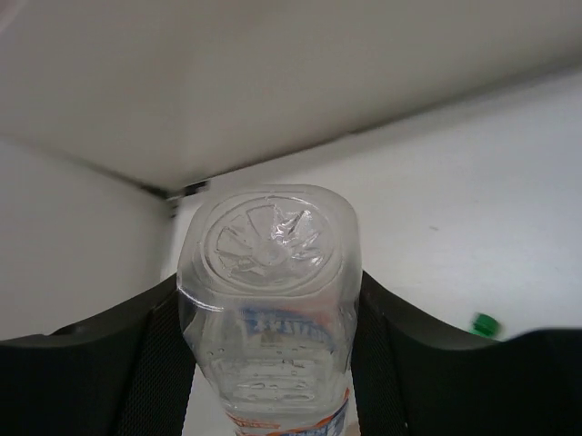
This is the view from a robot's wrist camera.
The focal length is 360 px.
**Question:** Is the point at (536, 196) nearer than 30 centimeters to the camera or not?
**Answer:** No.

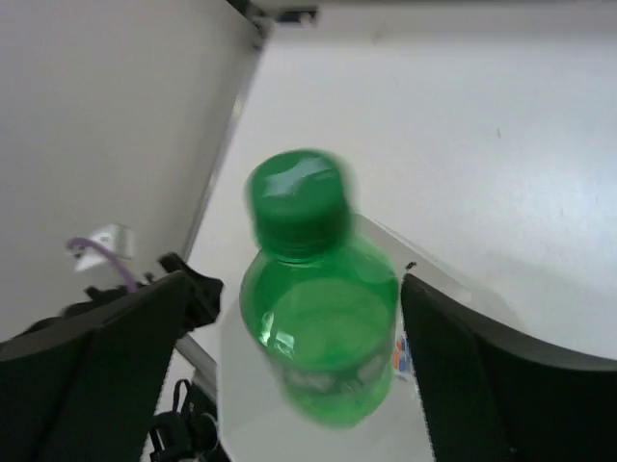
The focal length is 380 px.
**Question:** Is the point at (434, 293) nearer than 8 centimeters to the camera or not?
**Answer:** No.

